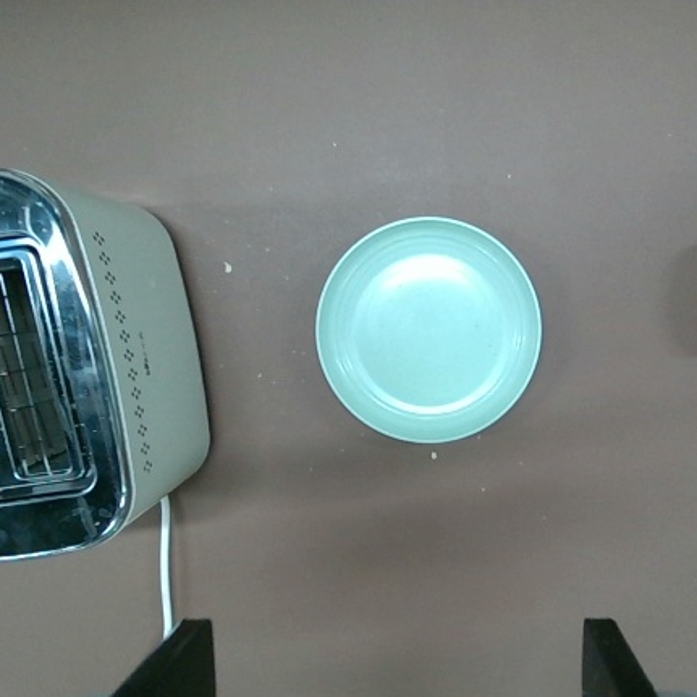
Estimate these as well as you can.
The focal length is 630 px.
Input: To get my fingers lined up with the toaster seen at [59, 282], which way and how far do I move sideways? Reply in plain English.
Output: Best guess: 22.5 cm left.
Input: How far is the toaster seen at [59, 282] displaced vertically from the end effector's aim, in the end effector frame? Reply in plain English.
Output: Looks like 11.2 cm up.
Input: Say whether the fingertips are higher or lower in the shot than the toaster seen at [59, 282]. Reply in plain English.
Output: In the shot, the fingertips appear lower than the toaster seen at [59, 282].
